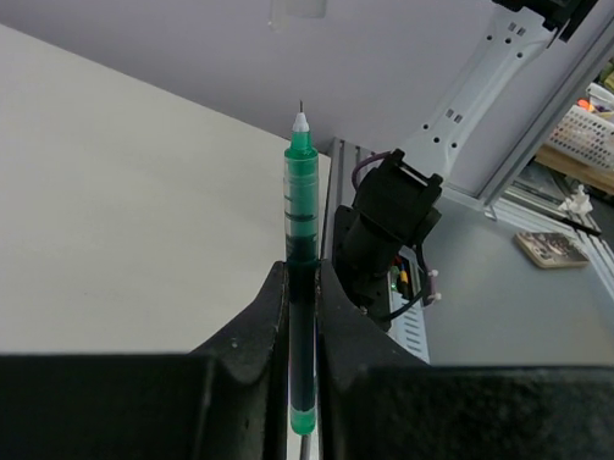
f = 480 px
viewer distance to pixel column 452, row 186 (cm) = 86.5
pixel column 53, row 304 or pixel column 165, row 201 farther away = pixel column 165, row 201
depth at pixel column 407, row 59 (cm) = 74.4
